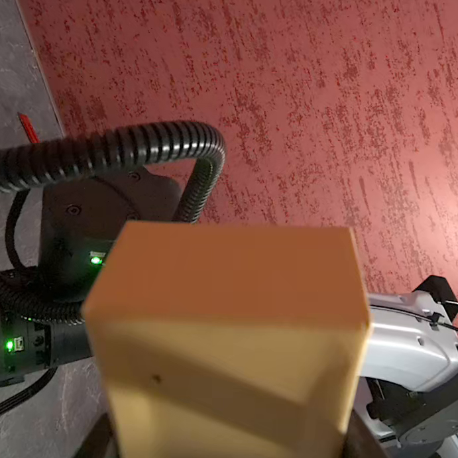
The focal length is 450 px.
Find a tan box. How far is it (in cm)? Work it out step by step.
Location: (227, 317)
Endpoints: (107, 395), (352, 402)
Apparent span = sqrt((352 - 107)**2 + (402 - 395)**2) = 245 px
Actual span ~ 4.3 cm
Depth = focal length * actual span / apparent span = 450 * 4.3 / 245 = 7.9 cm
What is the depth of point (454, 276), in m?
0.79
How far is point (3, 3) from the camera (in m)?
0.63
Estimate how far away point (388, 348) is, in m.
0.34
